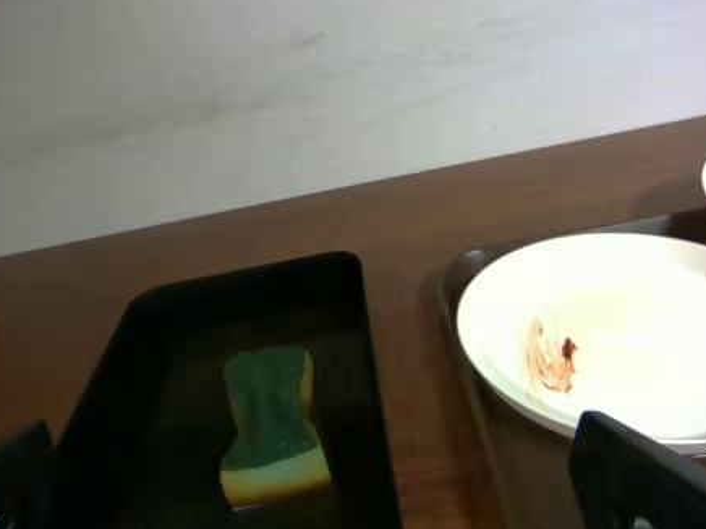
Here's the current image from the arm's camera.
> How far from the camera would you say pixel (379, 364) is in cm? Tell me briefly.
That's 35.2 cm.
> Need to know how much deeper pixel (250, 154) is than pixel (329, 258). Give it in cm. Tell me briefly.
Around 18.5 cm deeper.
> Pixel (361, 39) — depth in cm? Tell me briefly.
53.3 cm, roughly.
> Camera-to-pixel (329, 414) range in cm? Tell me briefly.
32.1 cm.
> nearer the camera? pixel (316, 385) or pixel (350, 46)
Tell me briefly.
Pixel (316, 385) is closest.
> How far off is pixel (350, 46) from pixel (250, 154) in cm? Tell me briefly.
Close to 16.0 cm.
